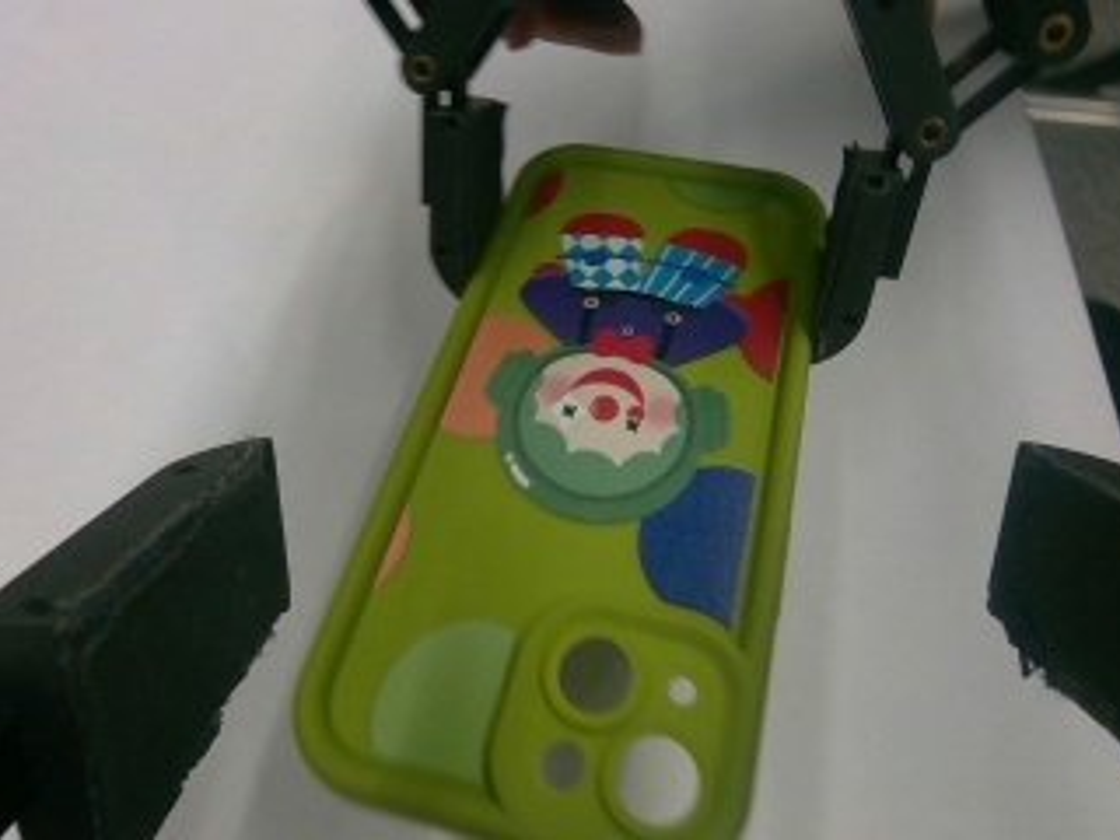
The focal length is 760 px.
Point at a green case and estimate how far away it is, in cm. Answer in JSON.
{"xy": [530, 687], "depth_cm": 11.9}
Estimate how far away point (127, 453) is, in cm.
21.1
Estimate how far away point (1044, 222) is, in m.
0.262
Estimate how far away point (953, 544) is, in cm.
20.4
